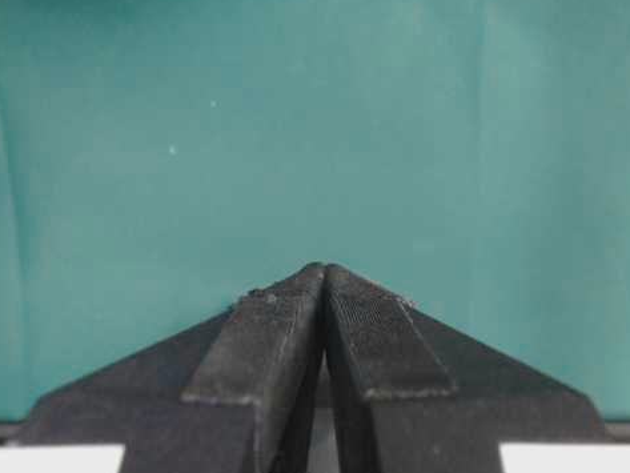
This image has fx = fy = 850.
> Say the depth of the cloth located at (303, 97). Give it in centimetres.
Roughly 43.9 centimetres.
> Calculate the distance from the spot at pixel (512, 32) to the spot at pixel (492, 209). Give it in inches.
Roughly 3.6 inches.
